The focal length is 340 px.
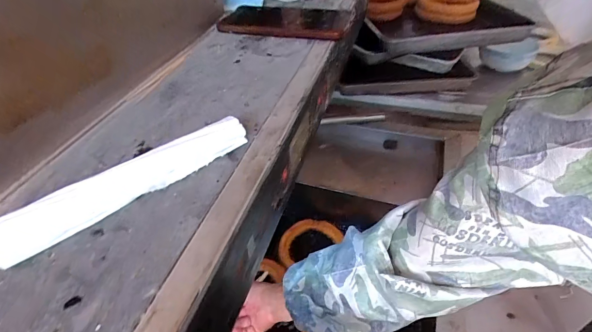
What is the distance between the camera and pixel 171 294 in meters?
0.166

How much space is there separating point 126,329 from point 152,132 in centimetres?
15.8

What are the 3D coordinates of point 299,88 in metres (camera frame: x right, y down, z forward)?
(0.003, -0.071, 0.306)

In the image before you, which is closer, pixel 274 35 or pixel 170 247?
pixel 170 247

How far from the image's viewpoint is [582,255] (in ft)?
0.848

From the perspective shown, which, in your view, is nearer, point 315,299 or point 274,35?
point 274,35

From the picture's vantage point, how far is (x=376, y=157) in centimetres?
93.5

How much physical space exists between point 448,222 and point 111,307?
292 millimetres

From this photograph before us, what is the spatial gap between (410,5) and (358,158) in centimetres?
46.3

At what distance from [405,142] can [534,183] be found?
0.667m

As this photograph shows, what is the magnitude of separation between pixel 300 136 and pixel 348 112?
23.76 inches

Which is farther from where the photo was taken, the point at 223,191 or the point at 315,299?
the point at 315,299

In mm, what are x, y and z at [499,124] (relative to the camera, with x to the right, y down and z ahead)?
(163, -34, 272)

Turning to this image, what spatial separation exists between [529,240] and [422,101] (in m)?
0.676

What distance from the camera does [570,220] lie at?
25.2 centimetres

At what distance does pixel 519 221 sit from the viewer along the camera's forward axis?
10.86 inches

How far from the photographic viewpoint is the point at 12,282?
0.175m

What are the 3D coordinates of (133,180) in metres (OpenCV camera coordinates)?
(-0.104, 0.009, 0.213)

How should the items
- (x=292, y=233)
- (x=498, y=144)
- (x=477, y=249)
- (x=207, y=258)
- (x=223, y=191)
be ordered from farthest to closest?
(x=292, y=233)
(x=477, y=249)
(x=498, y=144)
(x=223, y=191)
(x=207, y=258)

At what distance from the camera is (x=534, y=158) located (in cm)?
25.0

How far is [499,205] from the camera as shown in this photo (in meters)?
0.279

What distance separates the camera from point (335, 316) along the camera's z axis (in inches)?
19.30

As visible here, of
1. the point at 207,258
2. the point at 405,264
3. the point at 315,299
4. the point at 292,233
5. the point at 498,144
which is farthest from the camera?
the point at 292,233
